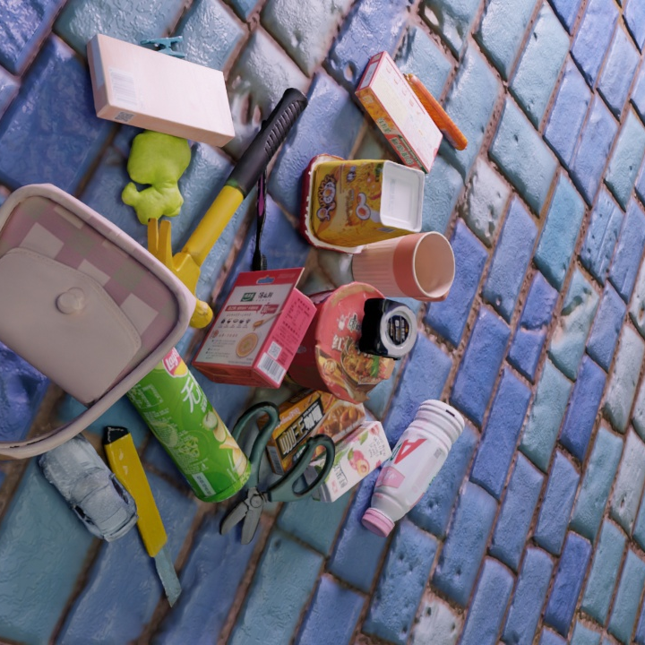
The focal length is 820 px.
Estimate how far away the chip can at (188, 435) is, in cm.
85.8
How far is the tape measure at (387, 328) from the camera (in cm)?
93.3
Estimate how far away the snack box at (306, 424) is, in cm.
101.9
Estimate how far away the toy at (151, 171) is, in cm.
85.9
